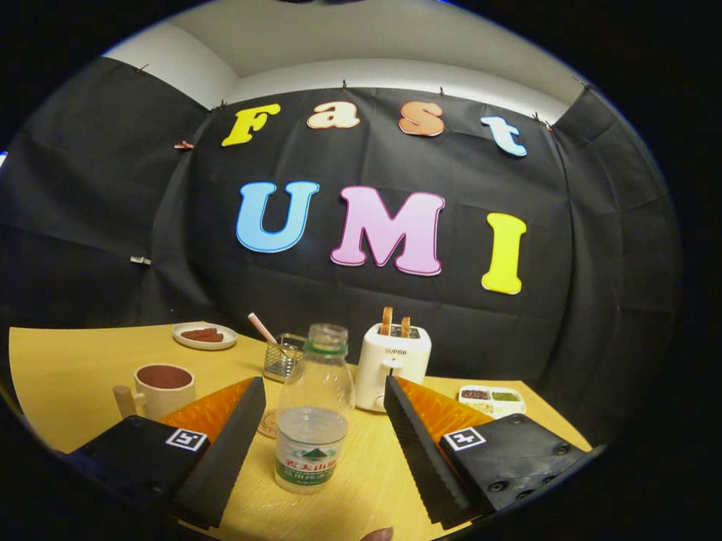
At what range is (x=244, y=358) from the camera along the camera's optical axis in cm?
52.4

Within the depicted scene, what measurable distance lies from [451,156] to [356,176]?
370 mm

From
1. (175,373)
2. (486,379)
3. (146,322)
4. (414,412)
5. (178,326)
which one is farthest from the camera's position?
(146,322)

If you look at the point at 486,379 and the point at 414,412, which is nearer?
the point at 414,412

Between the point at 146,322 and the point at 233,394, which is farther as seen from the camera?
the point at 146,322

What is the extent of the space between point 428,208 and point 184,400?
81.1cm

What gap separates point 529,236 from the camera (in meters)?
0.71

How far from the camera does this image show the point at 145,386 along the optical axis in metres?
0.16

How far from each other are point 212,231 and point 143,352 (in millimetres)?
647

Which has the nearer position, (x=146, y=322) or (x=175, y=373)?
(x=175, y=373)

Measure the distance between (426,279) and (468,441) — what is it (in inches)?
27.03

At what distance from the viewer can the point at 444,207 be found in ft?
2.47

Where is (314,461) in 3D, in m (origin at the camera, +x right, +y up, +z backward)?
(-0.034, -0.200, -0.155)

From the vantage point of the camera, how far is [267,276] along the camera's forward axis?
791mm

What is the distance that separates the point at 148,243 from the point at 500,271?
1466 millimetres

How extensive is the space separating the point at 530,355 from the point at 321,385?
2.696 ft

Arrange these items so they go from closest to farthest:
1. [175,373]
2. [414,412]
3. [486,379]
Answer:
[414,412] → [175,373] → [486,379]

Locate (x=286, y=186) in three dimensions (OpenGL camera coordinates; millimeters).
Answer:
(-266, 359, -832)

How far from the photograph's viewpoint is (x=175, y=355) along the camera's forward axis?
0.42 m

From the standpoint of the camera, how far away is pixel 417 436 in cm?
7.5

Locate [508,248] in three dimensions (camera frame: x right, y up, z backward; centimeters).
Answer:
(49.3, 8.8, -71.4)

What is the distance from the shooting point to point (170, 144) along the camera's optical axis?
2.767 feet

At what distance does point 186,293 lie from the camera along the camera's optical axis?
2.722ft
